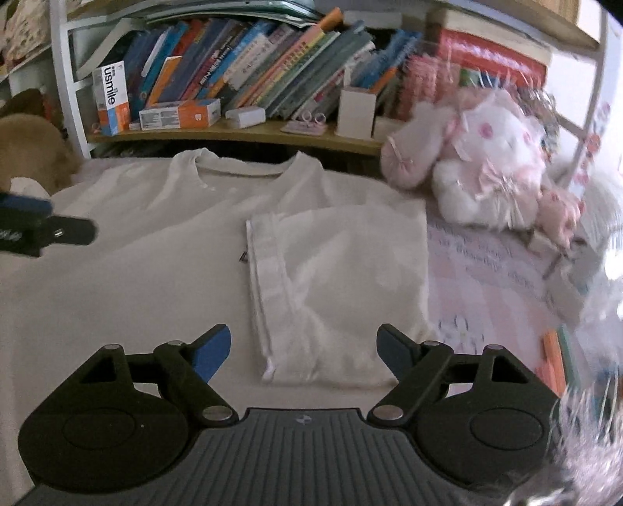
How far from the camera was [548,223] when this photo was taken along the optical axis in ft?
0.890

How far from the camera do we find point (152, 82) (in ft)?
1.393

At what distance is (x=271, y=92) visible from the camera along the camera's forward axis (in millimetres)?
419

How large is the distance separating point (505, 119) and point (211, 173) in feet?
1.265

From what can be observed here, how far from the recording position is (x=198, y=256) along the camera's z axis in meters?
0.258

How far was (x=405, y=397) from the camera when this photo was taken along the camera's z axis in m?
0.061

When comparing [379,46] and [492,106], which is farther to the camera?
[379,46]

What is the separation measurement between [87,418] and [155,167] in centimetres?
43.0

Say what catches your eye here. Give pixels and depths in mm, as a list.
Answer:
- pink plush toy (487,171): 273 mm

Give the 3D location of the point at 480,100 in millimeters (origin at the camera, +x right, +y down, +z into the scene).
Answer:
(207, -186, 256)

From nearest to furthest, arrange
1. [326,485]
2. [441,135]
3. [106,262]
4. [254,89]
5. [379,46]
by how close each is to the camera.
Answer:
[326,485], [106,262], [441,135], [379,46], [254,89]

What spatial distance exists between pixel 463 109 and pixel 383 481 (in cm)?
36.3

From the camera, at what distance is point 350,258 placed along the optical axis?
25.8 cm

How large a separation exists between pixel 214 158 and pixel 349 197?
8.29 inches

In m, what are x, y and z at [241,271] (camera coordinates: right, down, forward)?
(-0.053, 0.011, 0.248)

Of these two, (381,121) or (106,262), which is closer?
(106,262)

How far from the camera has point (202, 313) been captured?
8.43 inches

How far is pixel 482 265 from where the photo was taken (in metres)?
0.271
